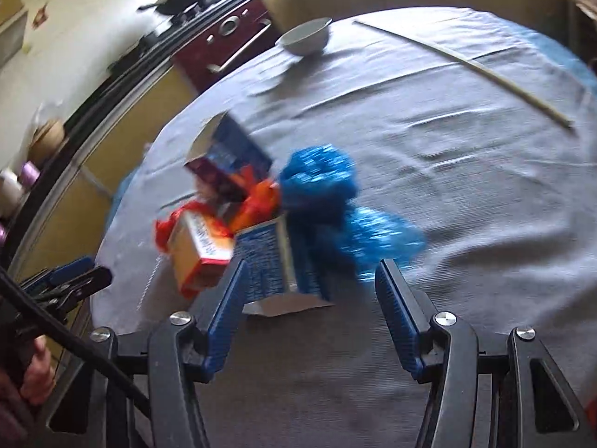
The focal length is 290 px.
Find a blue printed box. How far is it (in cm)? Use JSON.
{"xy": [223, 154], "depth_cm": 28.7}
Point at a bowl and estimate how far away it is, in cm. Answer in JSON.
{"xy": [305, 39], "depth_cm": 47.8}
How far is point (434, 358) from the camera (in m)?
0.062
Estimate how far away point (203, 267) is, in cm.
22.5
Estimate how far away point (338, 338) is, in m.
0.184
